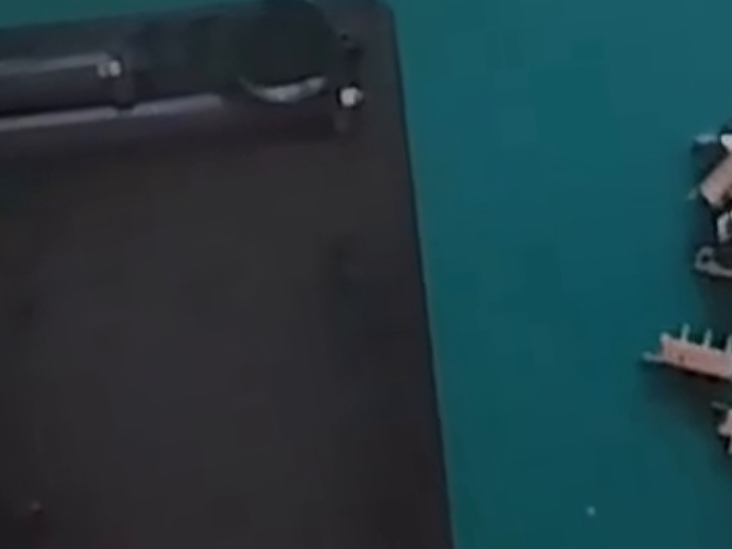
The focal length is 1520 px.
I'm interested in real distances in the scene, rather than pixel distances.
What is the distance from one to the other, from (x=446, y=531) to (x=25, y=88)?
13.0 centimetres

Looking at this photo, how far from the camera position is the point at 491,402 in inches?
12.92

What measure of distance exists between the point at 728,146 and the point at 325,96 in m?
0.085

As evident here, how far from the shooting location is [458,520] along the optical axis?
0.329 meters

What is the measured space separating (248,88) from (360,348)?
61mm

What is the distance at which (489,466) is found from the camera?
1.077ft

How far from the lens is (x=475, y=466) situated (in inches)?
12.95

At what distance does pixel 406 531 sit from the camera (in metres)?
0.330

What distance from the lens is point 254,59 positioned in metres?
0.313

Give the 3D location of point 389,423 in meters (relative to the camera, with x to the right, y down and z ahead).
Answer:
(0.005, 0.032, 0.330)

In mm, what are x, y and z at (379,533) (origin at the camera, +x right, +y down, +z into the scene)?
(3, 56, 331)

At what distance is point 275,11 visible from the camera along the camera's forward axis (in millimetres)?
310

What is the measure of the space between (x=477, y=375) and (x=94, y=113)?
99 millimetres

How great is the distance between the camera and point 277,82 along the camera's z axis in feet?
1.027

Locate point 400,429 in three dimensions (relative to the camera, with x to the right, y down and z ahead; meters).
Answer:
(0.007, 0.034, 0.330)

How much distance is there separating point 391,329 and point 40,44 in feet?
0.317

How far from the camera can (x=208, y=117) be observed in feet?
1.043
